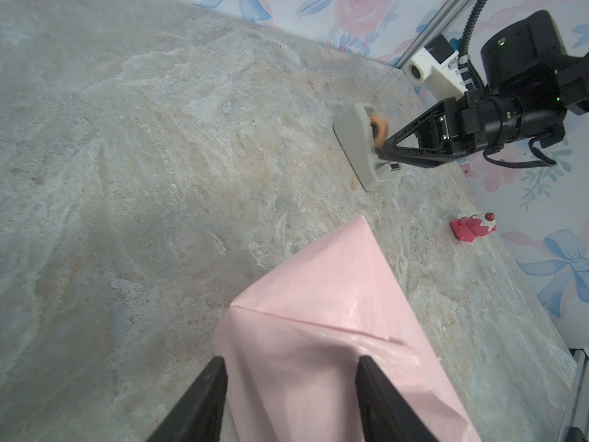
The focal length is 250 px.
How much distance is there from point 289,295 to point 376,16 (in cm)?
64.6

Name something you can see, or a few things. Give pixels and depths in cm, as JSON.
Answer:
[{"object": "red figurine", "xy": [471, 228], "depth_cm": 42.9}]

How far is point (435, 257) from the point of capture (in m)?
0.391

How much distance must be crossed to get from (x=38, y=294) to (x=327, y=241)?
189 millimetres

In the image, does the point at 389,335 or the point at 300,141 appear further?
the point at 300,141

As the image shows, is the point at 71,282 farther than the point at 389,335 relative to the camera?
Yes

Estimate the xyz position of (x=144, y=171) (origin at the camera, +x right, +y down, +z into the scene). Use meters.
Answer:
(-0.136, -0.041, 0.224)

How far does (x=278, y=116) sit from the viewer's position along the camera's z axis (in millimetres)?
345

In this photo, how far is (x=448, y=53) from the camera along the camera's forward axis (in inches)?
12.02

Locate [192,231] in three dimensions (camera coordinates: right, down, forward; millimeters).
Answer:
(-92, 9, 223)

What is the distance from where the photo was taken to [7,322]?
0.147m

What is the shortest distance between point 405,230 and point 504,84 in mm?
195

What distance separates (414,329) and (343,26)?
0.596 m

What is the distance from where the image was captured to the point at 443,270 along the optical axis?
0.389 meters

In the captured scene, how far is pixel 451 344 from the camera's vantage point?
1.080 feet

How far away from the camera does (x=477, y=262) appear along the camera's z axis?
449 millimetres

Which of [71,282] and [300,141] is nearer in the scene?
[71,282]

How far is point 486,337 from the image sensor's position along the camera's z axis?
372 millimetres
